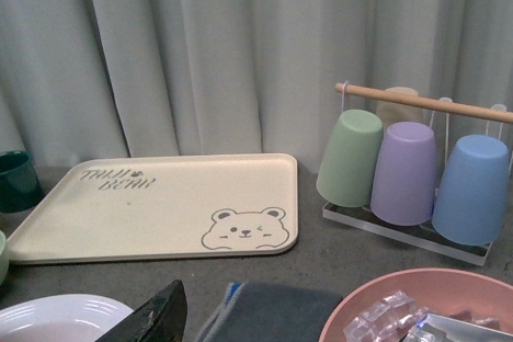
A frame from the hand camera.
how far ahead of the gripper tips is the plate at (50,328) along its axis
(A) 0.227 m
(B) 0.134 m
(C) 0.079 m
A

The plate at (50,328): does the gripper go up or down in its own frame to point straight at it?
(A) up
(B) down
B

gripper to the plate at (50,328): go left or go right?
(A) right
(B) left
B

